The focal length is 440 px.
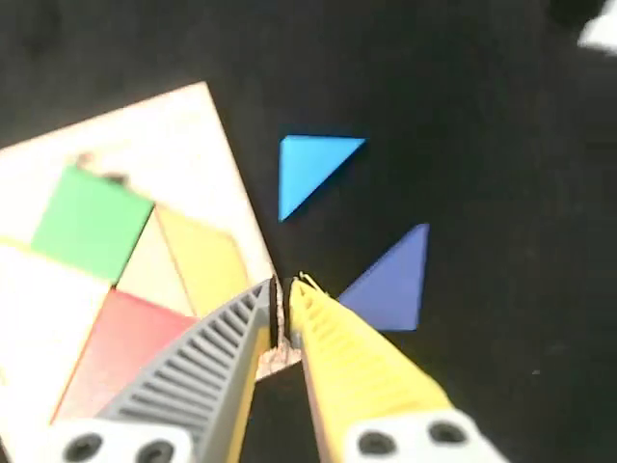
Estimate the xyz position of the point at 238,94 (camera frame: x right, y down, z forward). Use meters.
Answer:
(-0.025, -0.056, 0.186)

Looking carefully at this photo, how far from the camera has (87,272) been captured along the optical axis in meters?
0.18

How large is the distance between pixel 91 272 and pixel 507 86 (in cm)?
20.3

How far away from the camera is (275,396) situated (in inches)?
7.72

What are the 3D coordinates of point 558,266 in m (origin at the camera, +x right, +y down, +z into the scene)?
(0.129, 0.020, 0.218)

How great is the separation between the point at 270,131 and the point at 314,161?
23mm

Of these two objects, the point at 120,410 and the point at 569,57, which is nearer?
the point at 120,410

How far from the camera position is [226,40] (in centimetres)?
18.4

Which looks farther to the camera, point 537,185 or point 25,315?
point 537,185

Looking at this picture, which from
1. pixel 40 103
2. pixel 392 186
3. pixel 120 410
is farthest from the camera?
pixel 392 186

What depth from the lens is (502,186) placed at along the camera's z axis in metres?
0.21

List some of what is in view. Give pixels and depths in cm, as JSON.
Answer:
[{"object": "dark-blue triangle", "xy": [391, 284], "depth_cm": 19.9}, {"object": "light-blue triangle", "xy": [308, 168], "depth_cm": 19.2}, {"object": "tray", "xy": [183, 122], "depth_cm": 17.9}]

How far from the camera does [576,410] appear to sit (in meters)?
0.22

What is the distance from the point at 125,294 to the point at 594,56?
0.808ft

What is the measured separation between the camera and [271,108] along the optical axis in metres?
0.19

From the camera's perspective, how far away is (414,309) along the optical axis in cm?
20.2

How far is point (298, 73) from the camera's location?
0.19 meters

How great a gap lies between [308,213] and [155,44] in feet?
0.31
